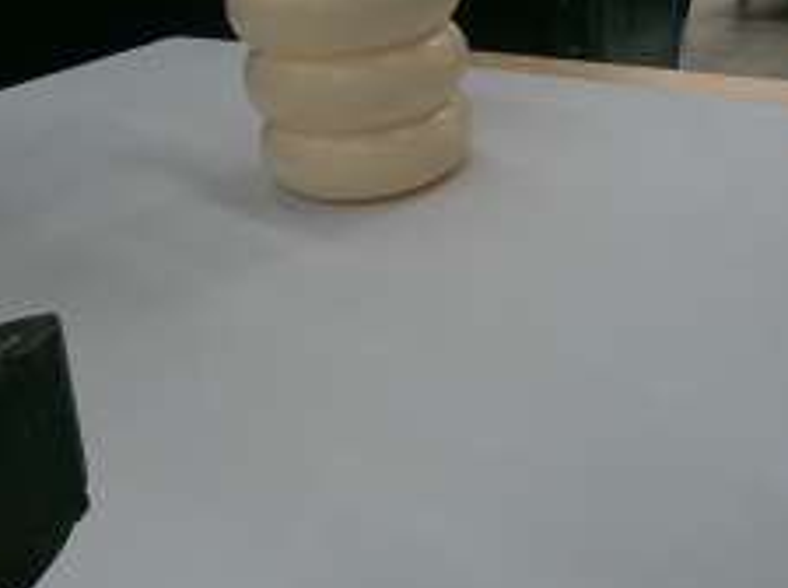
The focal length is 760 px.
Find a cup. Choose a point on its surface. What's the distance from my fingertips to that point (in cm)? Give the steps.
Where the fingertips would meet: pixel (461, 397), depth ≈ 11.2 cm
Cup: pixel (358, 75), depth ≈ 31.4 cm
Forward = object depth − fingertip depth = 31.4 − 11.2 = 20.2 cm
Right of the fingertips ≈ -2.6 cm
Down from the fingertips ≈ -12.1 cm
Distance = √(forward² + right² + down²) = √(20.2² + (-2.6)² + (-12.1)²) = 23.7 cm
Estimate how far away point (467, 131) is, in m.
0.353
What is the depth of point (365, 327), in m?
0.262
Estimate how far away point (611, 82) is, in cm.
45.4
